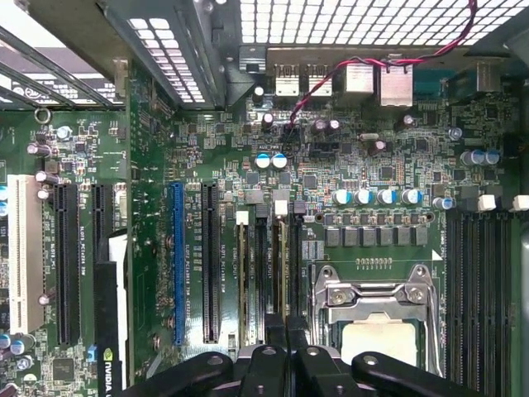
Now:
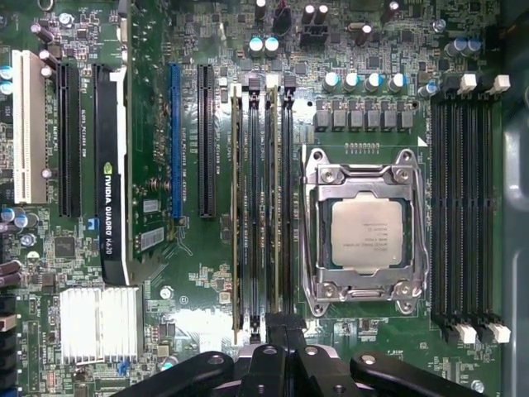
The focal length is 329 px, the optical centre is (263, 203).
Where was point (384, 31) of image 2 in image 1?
[398, 139]
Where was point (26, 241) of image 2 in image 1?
[23, 365]
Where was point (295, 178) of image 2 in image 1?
[304, 296]
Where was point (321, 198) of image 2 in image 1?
[330, 320]
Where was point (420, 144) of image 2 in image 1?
[434, 258]
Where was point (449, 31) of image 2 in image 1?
[465, 138]
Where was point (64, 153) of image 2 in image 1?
[63, 279]
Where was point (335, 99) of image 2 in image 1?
[346, 213]
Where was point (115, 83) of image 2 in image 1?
[115, 263]
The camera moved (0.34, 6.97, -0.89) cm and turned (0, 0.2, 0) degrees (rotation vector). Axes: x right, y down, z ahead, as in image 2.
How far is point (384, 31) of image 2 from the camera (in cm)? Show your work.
In image 1: (398, 139)
Lens distortion: small
Without the rotation = (398, 139) rotated by (0, -0.2, 0) degrees = (397, 139)
Disparity in y = 139 − 31 = 108 px
Pixels from centre = 139 − 203 = -64 px
Depth = (focal length × move down − pixels from centre × move ahead) / disparity = (329 × 6.97 − (-64) × (-0.89)) / 108 = (2293.13 − 56.96) / 108 = 2236.17 / 108 = 20.7 cm
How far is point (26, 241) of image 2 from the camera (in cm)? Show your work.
In image 1: (23, 365)
Lens distortion: small
Without the rotation = (23, 365) rotated by (0, -0.2, 0) degrees = (21, 365)
Disparity in y = 365 − 241 = 124 px
Pixels from centre = 365 − 203 = 162 px
Depth = (focal length × move down − pixels from centre × move ahead) / disparity = (329 × 6.97 − 162 × (-0.89)) / 124 = (2293.13 − (-144.18)) / 124 = 2437.31 / 124 = 19.7 cm
